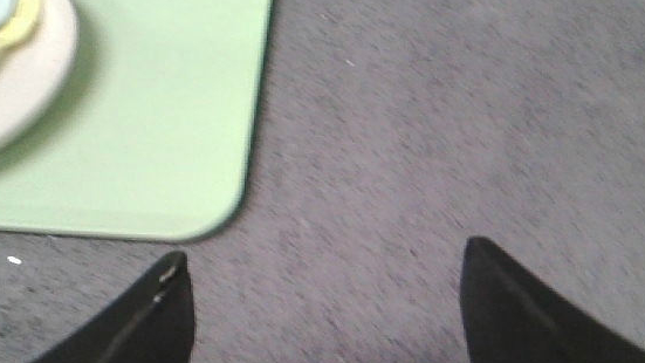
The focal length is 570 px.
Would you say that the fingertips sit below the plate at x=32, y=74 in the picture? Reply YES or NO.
YES.
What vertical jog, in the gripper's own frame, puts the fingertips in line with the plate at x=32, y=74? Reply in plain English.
The TCP, moving up or down in the gripper's frame to center on the plate at x=32, y=74, needs to go 2.9 centimetres down.
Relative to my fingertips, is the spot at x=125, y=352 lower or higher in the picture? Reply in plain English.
The spot at x=125, y=352 is lower in the picture.
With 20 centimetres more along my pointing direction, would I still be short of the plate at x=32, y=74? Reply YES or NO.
YES
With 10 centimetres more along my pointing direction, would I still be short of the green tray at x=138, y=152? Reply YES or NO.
YES
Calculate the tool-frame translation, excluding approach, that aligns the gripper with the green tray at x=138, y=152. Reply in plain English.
The sideways and vertical offset from the gripper's axis to the green tray at x=138, y=152 is 11.6 centimetres to the left and 6.6 centimetres down.
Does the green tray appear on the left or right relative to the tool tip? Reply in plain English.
To bring the tool in line with the green tray, nudge it left.
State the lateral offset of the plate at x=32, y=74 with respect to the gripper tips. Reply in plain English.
Relative to the jaws, the side-to-side position of the plate at x=32, y=74 is 19.5 centimetres to the left.
